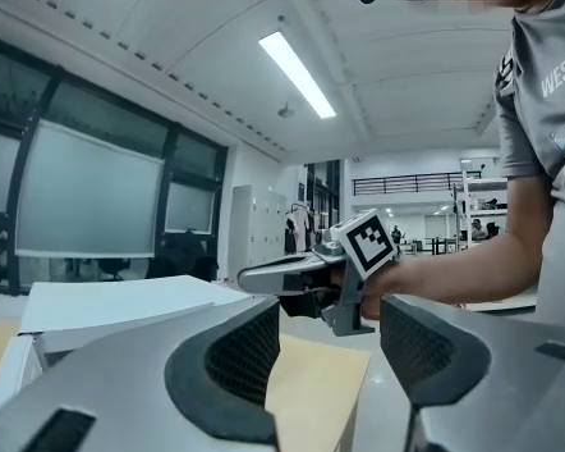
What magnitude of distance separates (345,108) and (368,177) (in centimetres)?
297.8

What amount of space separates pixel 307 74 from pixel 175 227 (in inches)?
102.07

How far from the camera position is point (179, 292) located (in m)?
0.492

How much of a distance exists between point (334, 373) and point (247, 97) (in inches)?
117.81

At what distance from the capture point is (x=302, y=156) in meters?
3.959

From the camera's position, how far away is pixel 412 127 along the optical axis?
8.110 ft

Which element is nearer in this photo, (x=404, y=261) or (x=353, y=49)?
(x=404, y=261)

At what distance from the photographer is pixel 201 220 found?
3.127 m

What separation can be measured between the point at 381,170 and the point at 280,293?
5.449 meters

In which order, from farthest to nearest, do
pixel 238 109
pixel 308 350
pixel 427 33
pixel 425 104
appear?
pixel 238 109 → pixel 425 104 → pixel 427 33 → pixel 308 350

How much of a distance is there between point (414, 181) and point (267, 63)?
4563 millimetres

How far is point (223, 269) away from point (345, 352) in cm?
280.6

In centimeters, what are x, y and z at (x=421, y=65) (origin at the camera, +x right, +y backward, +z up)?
(139.8, -127.6, 171.6)

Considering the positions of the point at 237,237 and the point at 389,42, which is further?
the point at 237,237

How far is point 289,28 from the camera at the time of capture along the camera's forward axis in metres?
1.247

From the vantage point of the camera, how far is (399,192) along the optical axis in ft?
14.708

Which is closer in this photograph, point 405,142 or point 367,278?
point 367,278

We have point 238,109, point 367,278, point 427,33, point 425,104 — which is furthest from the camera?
point 238,109

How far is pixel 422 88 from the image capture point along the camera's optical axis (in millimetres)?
1599

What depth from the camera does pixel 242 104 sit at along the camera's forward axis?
2.571m

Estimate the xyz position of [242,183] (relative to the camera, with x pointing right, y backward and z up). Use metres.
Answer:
(-0.712, -3.348, 0.719)

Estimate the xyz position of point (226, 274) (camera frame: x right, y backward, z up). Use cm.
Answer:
(-88.3, -308.9, -76.5)

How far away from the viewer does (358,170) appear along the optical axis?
5021 mm
